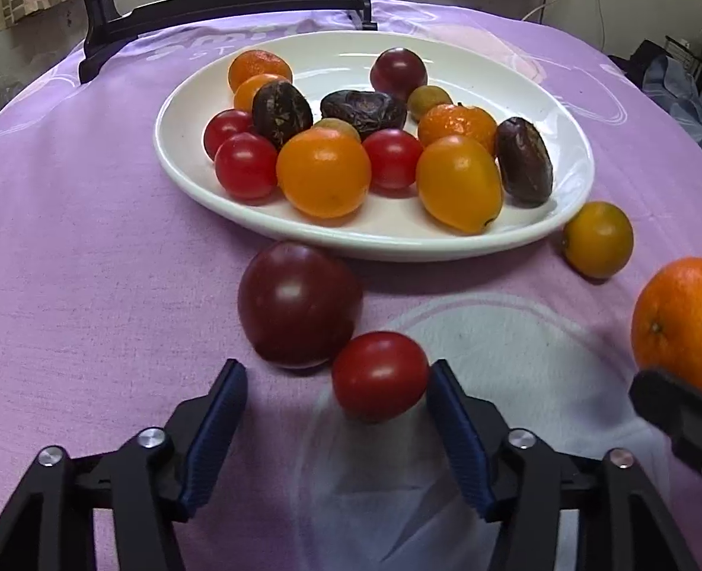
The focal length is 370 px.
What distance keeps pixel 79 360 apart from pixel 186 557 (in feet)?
0.287

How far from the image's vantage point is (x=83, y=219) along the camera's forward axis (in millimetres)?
159

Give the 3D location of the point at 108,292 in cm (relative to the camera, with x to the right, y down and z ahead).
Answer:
(-10.7, 0.4, 13.5)

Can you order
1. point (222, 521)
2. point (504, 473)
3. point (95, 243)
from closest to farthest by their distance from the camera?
point (504, 473) → point (222, 521) → point (95, 243)

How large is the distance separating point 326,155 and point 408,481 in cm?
12.0

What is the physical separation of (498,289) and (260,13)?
0.419 metres

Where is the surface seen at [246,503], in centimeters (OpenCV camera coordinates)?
(-3.2, 6.8, 9.6)

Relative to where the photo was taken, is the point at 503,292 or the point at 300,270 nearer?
the point at 300,270

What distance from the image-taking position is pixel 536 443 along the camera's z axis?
7.4 cm

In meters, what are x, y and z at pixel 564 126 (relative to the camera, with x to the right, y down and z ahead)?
(0.138, -0.100, 0.189)

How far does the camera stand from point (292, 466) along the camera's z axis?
105mm

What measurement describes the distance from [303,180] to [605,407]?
0.155 metres

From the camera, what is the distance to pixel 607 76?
0.344 m

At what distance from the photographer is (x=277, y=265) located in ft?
0.353

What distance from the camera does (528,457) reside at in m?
0.069

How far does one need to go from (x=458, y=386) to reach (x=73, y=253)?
0.183 m

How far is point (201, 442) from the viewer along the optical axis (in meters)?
0.075

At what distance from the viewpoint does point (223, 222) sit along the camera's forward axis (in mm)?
161

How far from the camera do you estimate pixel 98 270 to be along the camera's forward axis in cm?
14.1

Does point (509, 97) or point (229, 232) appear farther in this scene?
point (509, 97)

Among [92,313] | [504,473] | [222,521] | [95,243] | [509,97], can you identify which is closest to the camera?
[504,473]

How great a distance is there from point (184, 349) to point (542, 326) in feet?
0.473

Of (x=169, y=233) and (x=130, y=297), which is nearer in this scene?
(x=130, y=297)
